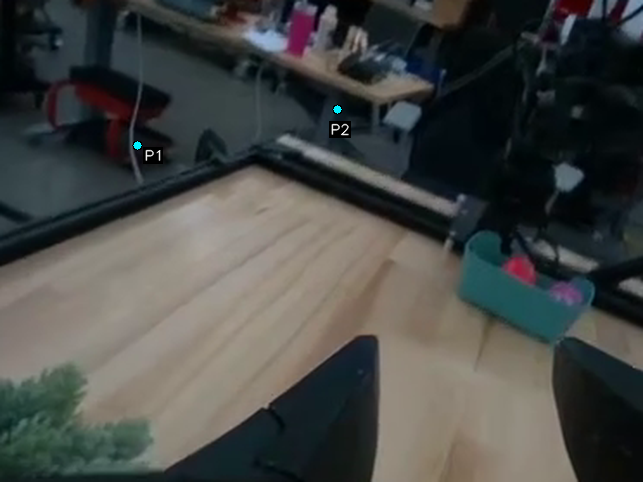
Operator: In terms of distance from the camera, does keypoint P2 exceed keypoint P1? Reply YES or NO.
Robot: NO
